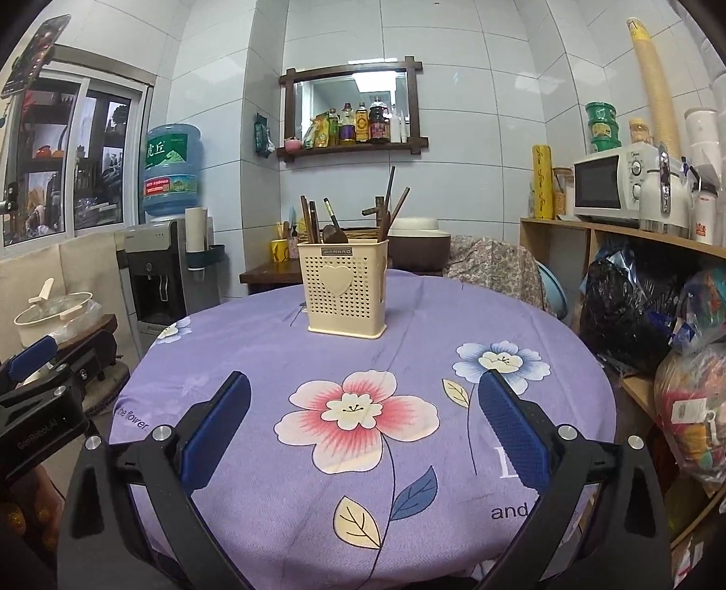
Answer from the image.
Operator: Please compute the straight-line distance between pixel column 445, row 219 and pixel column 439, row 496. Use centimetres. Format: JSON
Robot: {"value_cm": 134.9}
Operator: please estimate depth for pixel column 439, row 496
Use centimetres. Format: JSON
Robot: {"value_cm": 17.2}
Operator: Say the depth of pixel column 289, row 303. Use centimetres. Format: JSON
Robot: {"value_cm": 64.9}
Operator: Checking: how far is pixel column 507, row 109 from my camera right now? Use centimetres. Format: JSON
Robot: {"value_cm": 113.6}
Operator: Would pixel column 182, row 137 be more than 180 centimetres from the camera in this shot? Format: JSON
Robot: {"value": false}
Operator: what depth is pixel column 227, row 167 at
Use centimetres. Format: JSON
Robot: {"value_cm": 102.7}
